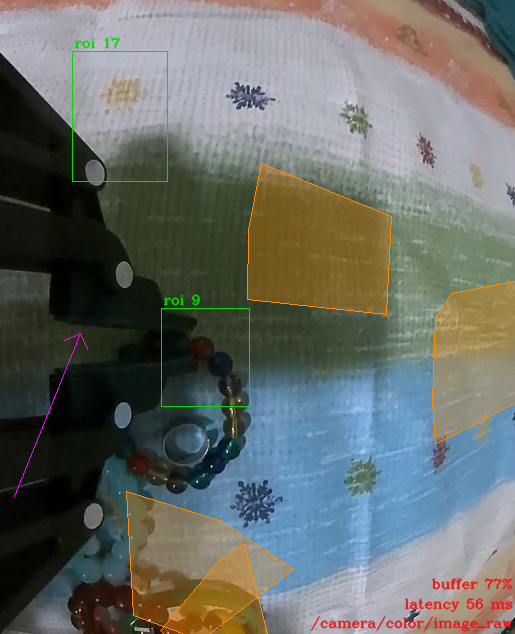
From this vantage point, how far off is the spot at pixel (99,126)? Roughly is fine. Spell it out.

eleven centimetres

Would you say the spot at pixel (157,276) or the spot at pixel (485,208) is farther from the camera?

the spot at pixel (485,208)

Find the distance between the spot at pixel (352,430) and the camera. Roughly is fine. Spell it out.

fourteen centimetres

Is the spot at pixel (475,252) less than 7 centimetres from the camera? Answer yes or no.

no

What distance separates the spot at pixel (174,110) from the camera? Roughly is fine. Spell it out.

twelve centimetres

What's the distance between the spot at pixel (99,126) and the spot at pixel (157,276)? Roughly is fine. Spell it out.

seven centimetres

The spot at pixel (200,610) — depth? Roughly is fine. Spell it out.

eleven centimetres

